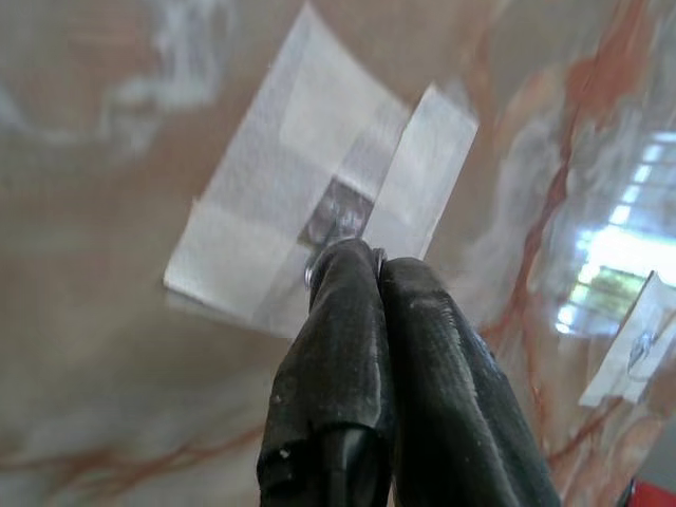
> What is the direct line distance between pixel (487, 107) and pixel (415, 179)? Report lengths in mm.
40 mm
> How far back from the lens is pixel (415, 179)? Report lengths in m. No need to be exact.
0.15 m
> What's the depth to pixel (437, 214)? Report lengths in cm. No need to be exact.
16 cm
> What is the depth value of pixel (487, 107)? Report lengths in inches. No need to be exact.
6 in
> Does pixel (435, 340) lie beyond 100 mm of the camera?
No
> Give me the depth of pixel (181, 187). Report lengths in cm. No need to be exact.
11 cm
